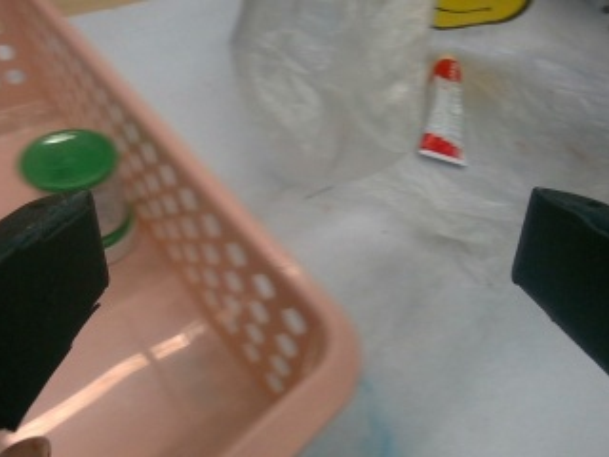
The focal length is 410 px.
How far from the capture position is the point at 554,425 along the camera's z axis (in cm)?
18.7

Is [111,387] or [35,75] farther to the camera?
[35,75]

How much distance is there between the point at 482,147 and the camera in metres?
0.31

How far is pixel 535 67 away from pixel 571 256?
396 mm

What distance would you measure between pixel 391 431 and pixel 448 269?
3.79 inches

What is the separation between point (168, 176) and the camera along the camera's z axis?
0.509 ft

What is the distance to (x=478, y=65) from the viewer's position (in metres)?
0.38

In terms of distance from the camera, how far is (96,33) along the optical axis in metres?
0.34

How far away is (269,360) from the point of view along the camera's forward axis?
0.497ft

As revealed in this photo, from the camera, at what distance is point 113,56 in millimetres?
322

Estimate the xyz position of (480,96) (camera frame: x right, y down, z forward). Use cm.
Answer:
(14.7, -11.1, 35.1)

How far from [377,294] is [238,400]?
8.8 cm

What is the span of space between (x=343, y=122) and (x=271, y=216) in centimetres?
10.8

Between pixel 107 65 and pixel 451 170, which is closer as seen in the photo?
pixel 107 65

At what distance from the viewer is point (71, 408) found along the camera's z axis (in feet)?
0.53

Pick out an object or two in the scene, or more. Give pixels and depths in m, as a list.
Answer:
- jar (69, 162): 0.169 m

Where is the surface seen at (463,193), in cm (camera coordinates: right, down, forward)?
(10.4, -2.3, 27.4)

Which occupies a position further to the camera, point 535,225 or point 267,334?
point 267,334
